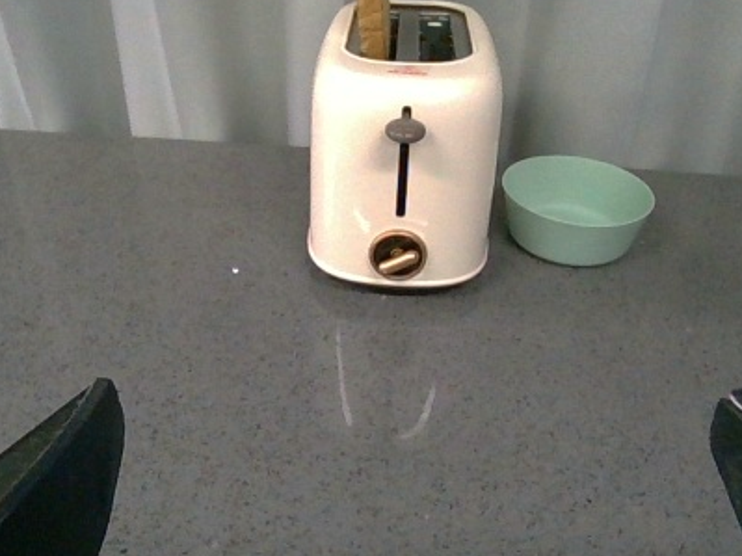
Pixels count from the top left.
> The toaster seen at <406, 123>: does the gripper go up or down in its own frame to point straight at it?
Go down.
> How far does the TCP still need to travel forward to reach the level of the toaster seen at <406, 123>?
Around 35.2 cm forward.
